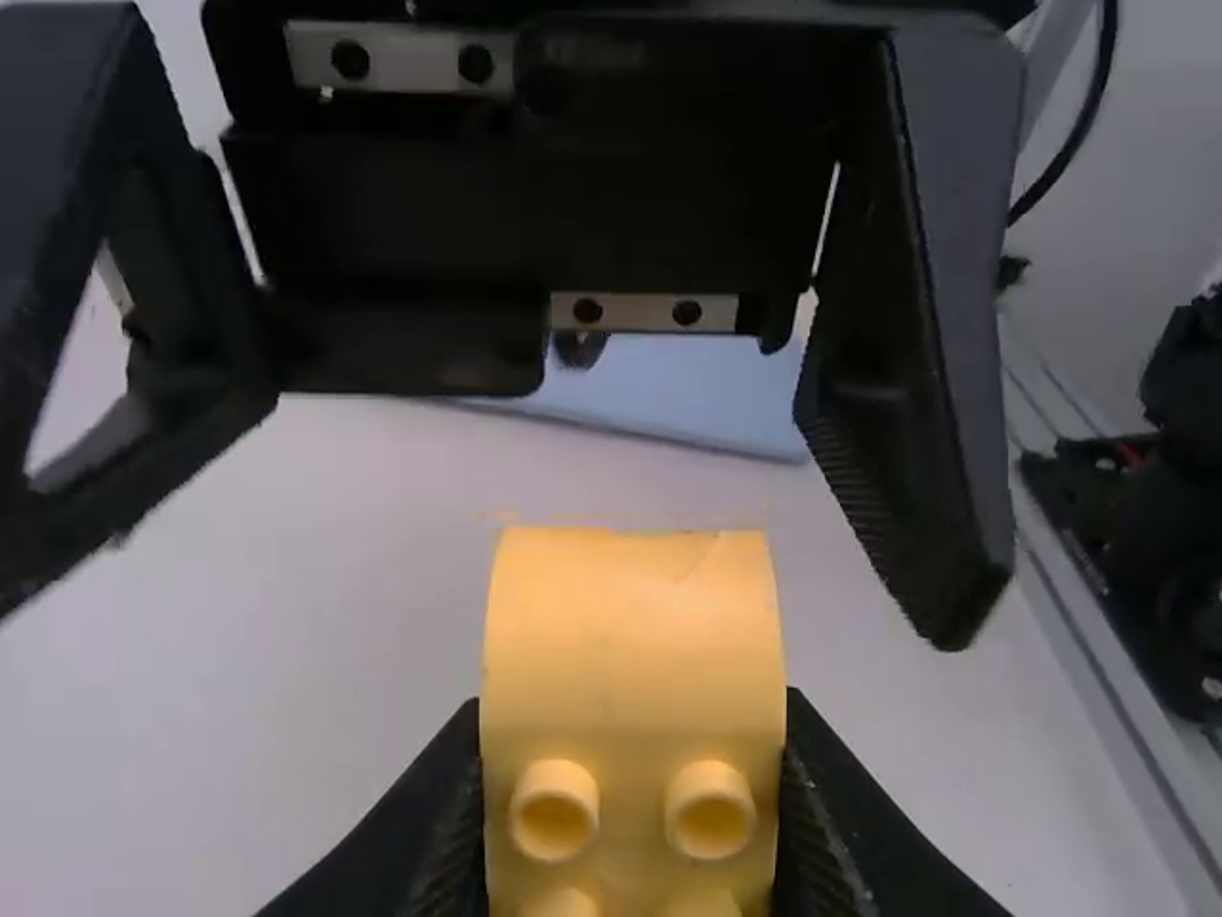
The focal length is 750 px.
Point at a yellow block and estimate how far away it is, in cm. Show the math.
Location: (634, 698)
Edge pixels: (482, 722), (783, 722)
Apparent size = 783 − 482 = 301 px
True size ≈ 3.1 cm
Depth = focal length × true size ÷ apparent size = 750 × 3.1 ÷ 301 = 7.7 cm
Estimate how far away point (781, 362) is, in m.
0.633
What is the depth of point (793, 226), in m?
0.130
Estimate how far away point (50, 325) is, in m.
0.077
